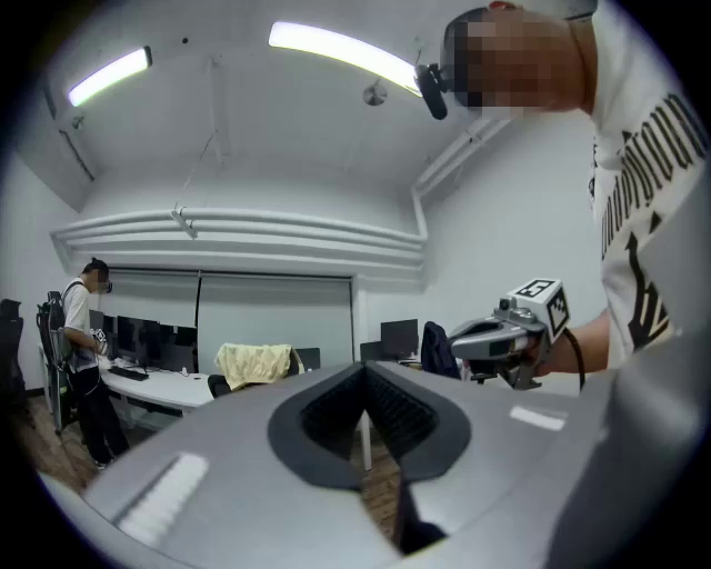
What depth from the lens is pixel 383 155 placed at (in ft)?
5.978

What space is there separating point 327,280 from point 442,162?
1.872 m

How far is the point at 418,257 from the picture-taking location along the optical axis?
2.152 meters

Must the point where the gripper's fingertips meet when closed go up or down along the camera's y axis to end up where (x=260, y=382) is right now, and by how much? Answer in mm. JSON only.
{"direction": "down", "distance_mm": 316}

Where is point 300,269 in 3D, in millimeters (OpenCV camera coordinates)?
(-602, -138, 1715)

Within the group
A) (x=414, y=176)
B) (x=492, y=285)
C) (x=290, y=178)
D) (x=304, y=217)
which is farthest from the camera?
(x=414, y=176)

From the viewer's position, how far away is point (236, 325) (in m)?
1.495

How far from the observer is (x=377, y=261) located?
2.053 m

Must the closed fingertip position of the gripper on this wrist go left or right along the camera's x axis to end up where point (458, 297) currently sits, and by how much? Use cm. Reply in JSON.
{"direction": "right", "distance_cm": 113.5}

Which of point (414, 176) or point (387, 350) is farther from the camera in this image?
point (414, 176)

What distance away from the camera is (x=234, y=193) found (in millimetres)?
1483

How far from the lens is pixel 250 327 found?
1.547 m

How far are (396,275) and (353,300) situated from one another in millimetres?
643

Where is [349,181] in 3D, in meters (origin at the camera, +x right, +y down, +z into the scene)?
(-0.111, -1.390, 2.100)

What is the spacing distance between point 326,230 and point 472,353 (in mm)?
1597

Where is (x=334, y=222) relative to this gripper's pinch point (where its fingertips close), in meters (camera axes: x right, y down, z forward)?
(-0.190, -0.538, 1.196)

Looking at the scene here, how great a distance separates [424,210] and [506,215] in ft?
3.825

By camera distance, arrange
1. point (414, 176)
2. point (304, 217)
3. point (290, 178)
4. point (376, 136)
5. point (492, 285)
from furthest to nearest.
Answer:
point (414, 176), point (290, 178), point (376, 136), point (492, 285), point (304, 217)

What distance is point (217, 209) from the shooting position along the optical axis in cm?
98.6

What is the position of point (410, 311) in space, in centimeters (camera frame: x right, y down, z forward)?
(68.7, 37.9, 209.7)

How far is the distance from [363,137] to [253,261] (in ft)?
6.067

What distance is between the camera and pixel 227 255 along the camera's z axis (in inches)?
56.57

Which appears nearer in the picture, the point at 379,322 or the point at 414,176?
the point at 379,322

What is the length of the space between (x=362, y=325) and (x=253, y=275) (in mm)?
1306

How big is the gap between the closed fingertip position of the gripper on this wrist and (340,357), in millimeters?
1908

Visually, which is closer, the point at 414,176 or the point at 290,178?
the point at 290,178

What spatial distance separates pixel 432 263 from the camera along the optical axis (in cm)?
209.8
